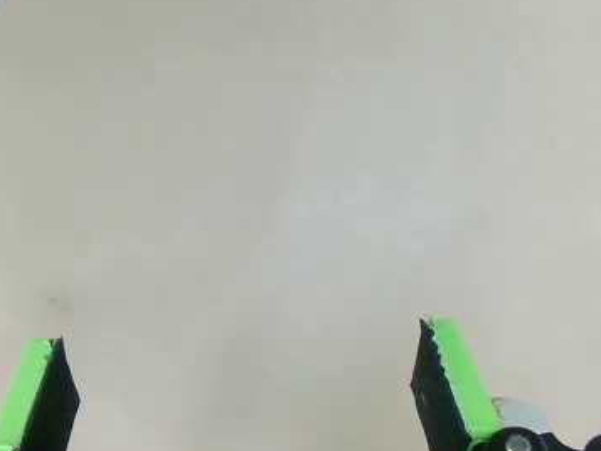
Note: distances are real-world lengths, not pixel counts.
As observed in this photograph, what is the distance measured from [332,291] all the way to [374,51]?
0.548 feet

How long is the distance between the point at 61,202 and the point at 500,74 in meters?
0.33

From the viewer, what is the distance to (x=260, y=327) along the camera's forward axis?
1.312 ft

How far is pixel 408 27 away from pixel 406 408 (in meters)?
0.26

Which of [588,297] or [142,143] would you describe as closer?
[588,297]

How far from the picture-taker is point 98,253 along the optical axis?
0.42 m

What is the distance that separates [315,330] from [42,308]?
19.8cm

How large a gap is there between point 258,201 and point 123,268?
0.11 meters

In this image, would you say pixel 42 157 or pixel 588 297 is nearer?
pixel 588 297

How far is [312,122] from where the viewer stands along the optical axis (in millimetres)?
410

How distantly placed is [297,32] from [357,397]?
0.832ft

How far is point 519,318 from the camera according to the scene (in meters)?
0.38

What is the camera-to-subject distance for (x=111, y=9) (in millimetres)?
435

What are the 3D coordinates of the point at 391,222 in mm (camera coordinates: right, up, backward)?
(60, 1, -398)

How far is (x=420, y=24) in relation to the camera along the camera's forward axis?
40.9 centimetres

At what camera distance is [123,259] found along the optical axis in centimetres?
41.4

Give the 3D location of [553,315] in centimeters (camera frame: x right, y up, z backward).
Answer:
(16.8, -6.1, -38.1)

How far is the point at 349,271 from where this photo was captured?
0.40 meters

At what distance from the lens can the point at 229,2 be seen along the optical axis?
426 mm

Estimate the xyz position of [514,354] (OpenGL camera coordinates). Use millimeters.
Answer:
(142, -85, -381)

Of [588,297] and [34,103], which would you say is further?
[34,103]
